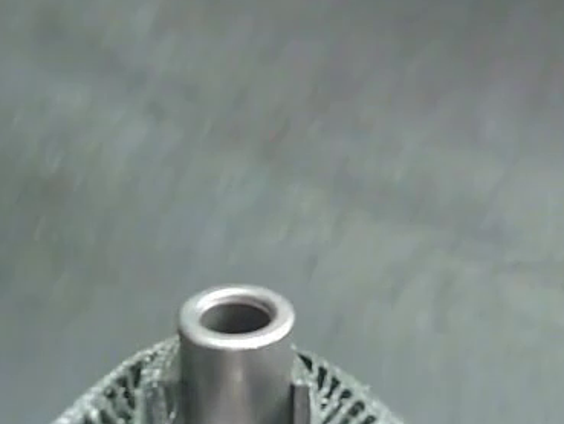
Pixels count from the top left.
Q1. Report the depth value at point [19, 19].
A1. The camera is 217 millimetres from point [19, 19].

Q2. Say the depth of point [165, 158].
A2. Roughly 220 millimetres from the viewpoint.

Q3. Guess how far the short dark grey metal sleeve at [236, 410] is from the lens.
A3. About 114 millimetres from the camera.

Q4. For this image, determine the depth of point [515, 414].
A4. I'd estimate 233 millimetres.

Q5. If I'm looking through this camera, how far away is point [306, 58]?
A5. Point [306, 58] sits about 246 millimetres away.

Q6. Depth of point [465, 368] from the viewer?
A6. Roughly 231 millimetres.

